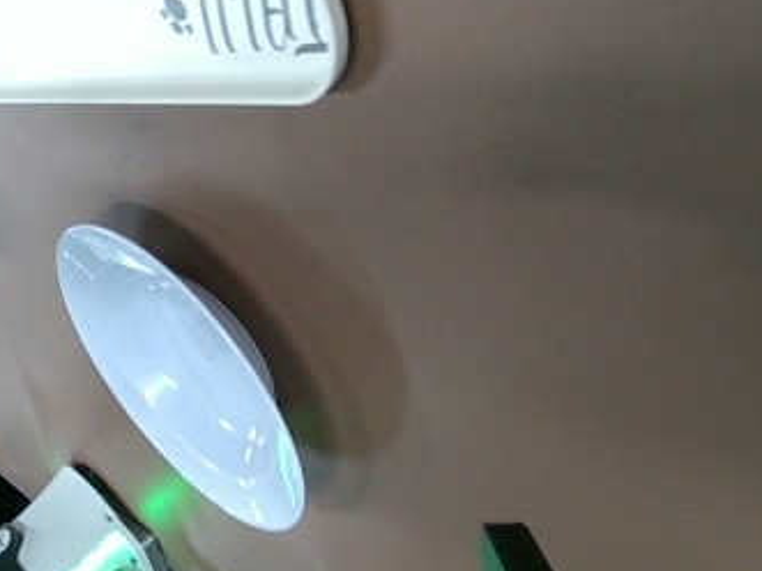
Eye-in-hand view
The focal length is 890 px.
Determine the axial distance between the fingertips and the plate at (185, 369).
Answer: ~0.40 meters
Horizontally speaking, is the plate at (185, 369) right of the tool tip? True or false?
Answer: false
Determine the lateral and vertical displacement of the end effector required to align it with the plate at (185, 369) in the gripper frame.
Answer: left 0.05 meters; down 0.09 meters
